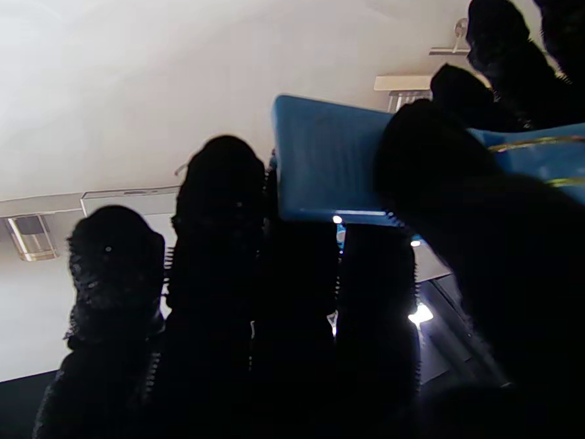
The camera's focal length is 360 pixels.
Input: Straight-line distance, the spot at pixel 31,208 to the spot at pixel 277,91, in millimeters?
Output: The distance is about 466 millimeters.
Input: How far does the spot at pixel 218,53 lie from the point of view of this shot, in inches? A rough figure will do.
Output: That's 22 inches.
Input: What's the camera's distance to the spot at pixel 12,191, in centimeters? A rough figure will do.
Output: Maybe 57 centimeters.
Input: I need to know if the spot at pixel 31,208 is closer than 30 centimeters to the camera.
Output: no
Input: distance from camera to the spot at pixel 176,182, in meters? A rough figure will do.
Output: It's about 0.67 meters away.
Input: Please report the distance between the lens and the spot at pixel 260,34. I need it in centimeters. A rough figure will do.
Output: I'd estimate 57 centimeters.
